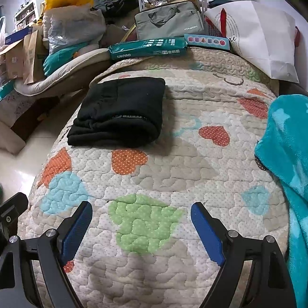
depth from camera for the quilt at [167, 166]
Depth: 0.229 meters.
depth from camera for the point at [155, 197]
Depth: 0.193 meters.
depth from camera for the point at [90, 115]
Depth: 0.246 meters.
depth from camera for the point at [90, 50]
Depth: 0.585 meters.
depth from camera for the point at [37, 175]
Depth: 0.250 meters.
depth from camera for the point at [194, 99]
Depth: 0.346 meters.
